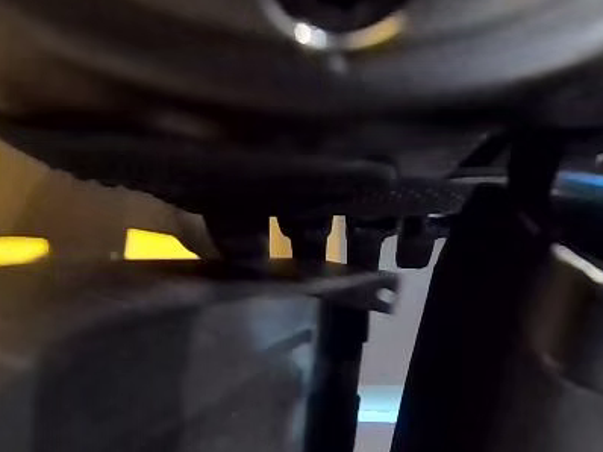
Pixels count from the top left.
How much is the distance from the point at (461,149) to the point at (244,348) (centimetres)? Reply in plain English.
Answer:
Somewhere around 4.9 centimetres.
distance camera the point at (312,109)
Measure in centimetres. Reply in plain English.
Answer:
I'd estimate 5.3 centimetres.
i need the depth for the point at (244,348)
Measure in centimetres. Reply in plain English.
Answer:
8.0 centimetres or so.
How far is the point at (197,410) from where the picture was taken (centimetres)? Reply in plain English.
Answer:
The depth is 7.3 centimetres.
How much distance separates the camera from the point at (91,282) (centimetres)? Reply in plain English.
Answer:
Roughly 6.7 centimetres.
